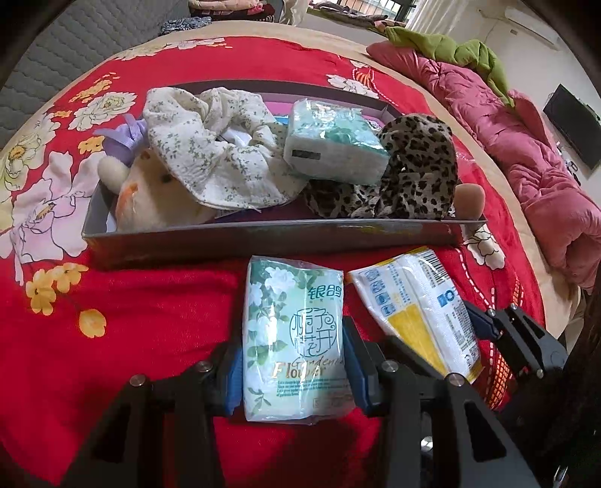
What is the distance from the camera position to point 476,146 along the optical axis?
1.510 feet

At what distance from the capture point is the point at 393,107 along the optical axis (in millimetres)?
251

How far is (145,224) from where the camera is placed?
0.09 meters

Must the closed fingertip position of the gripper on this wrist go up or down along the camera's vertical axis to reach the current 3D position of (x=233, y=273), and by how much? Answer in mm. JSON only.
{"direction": "up", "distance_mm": 29}

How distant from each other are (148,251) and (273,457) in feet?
0.40

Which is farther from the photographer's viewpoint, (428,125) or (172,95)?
(428,125)

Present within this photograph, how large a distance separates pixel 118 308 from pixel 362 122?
167mm

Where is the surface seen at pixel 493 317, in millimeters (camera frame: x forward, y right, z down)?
(117, 139, 39)

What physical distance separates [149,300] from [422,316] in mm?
158

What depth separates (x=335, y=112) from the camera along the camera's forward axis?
115 millimetres

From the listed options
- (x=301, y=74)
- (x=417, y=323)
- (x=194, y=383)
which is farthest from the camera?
(x=301, y=74)

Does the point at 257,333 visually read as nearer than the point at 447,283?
Yes

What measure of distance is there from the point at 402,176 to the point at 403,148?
0.062 ft

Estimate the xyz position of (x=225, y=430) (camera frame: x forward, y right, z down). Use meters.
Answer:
(0.087, -0.035, 0.082)

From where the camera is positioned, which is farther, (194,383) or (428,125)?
(428,125)

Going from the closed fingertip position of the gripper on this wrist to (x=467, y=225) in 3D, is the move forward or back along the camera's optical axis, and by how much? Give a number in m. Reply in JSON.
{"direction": "forward", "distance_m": 0.020}

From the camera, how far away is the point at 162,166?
96mm

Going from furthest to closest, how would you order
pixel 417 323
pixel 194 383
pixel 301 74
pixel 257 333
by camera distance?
pixel 301 74 > pixel 417 323 > pixel 257 333 > pixel 194 383

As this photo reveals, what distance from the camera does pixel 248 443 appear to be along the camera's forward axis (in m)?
0.09

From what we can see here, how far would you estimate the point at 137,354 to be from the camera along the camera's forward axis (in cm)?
8.8

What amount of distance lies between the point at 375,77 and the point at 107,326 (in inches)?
25.75

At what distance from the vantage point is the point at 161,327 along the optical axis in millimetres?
98

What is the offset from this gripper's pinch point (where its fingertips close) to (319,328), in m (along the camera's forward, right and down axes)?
(-0.027, 0.010, -0.004)

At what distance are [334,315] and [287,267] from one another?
1.30 inches

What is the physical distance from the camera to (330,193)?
0.13 m

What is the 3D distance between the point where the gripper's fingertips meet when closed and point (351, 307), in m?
0.03

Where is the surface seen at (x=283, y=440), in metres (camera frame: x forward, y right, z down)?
(0.090, -0.007, 0.089)
